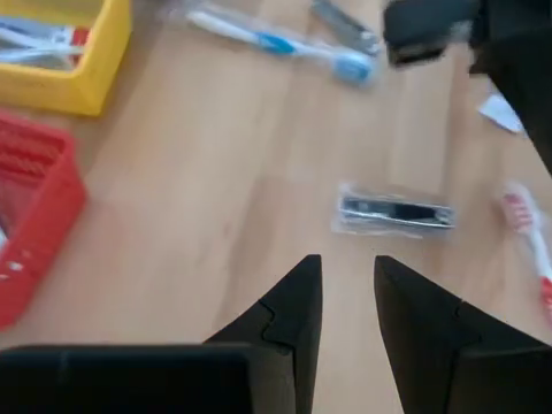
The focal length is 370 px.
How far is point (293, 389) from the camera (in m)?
0.061
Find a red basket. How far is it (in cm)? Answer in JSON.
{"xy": [12, 154], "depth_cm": 21.8}
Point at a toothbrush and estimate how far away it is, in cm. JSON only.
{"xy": [518, 202], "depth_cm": 28.3}
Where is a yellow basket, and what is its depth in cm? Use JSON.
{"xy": [71, 91], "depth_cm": 22.8}
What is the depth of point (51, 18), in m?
0.285
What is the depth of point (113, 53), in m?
0.258
